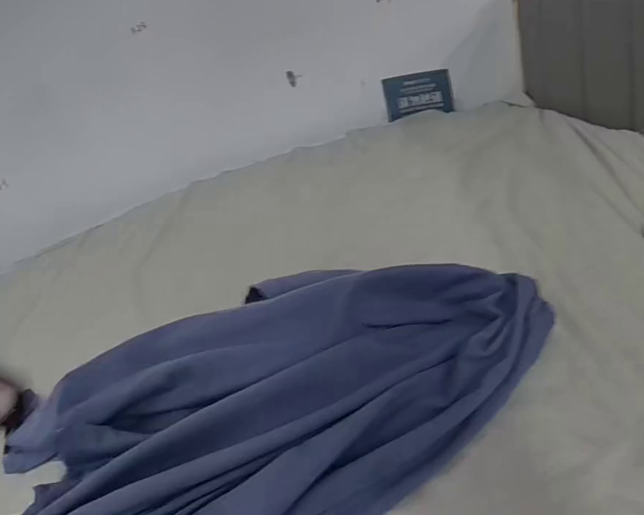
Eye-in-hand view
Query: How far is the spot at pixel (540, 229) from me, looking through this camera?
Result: 15.4 in
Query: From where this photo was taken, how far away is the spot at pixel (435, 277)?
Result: 11.5 in
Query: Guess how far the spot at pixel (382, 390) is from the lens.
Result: 10.0 in
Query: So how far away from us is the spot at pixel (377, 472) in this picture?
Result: 8.7 in
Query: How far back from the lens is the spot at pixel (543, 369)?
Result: 9.9 in
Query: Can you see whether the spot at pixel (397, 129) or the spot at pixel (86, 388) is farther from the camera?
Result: the spot at pixel (397, 129)
